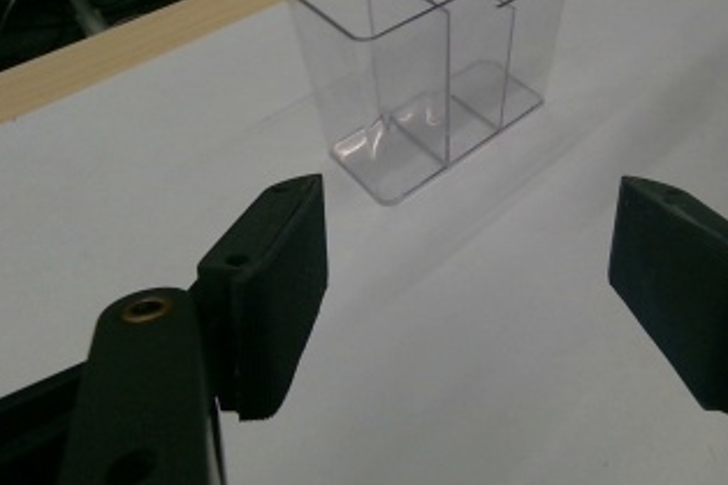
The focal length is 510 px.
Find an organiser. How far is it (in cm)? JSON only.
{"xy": [434, 56], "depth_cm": 21.7}
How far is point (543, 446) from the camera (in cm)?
19.5
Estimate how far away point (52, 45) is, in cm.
141.9
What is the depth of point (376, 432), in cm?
20.0
